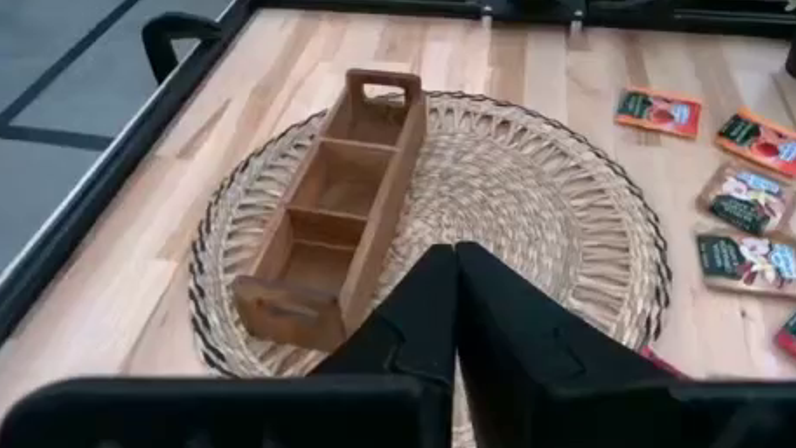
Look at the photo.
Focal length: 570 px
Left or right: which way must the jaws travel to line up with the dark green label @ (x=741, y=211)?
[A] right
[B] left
A
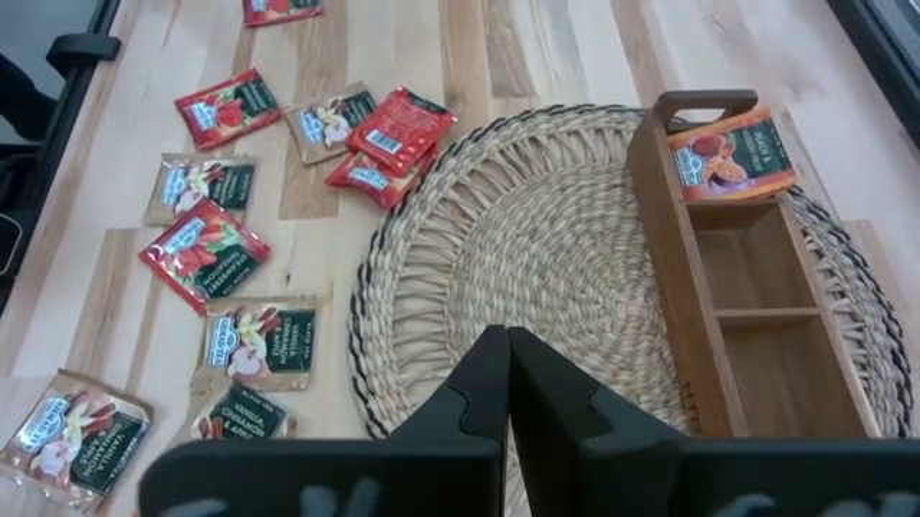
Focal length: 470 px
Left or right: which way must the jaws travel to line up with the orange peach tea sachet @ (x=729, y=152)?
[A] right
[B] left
A
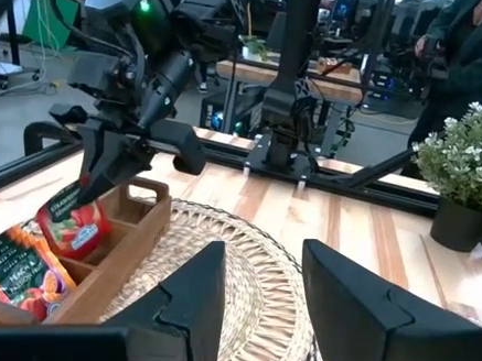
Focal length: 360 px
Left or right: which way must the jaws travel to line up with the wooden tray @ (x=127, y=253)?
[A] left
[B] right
A
